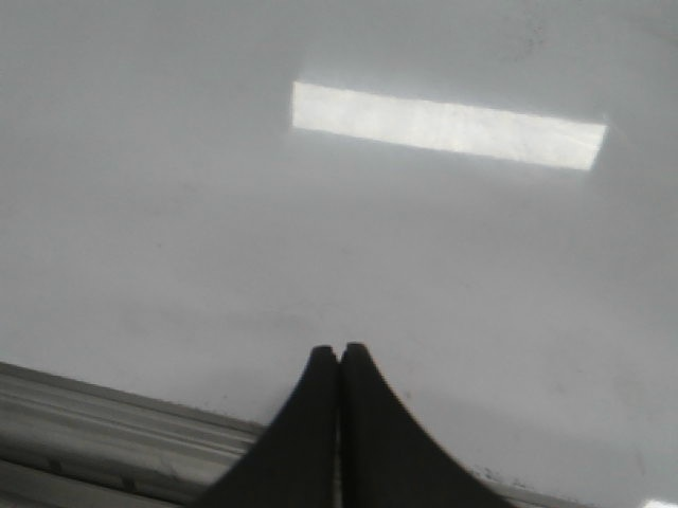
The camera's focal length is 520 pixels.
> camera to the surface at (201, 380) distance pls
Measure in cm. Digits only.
16.9
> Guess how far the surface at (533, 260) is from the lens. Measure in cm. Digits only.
18.1
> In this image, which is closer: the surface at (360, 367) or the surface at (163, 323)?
surface at (360, 367)
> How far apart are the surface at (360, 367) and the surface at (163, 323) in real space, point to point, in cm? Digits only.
9.6
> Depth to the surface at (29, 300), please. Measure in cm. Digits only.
17.3
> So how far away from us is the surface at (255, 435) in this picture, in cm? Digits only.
16.7
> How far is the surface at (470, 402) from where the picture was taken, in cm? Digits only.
16.7
